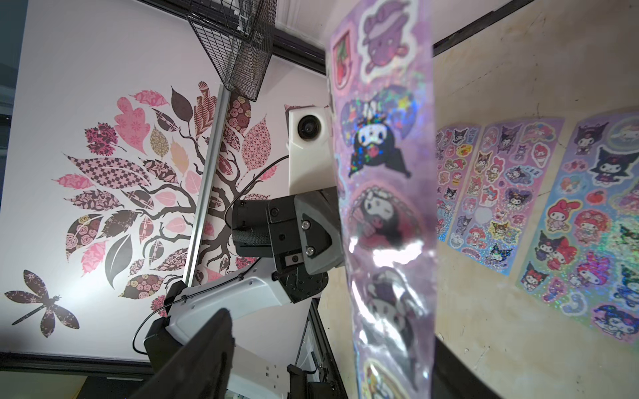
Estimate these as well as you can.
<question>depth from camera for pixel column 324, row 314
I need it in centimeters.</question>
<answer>70.4 centimeters</answer>
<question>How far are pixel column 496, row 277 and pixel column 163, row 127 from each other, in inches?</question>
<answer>31.7 inches</answer>
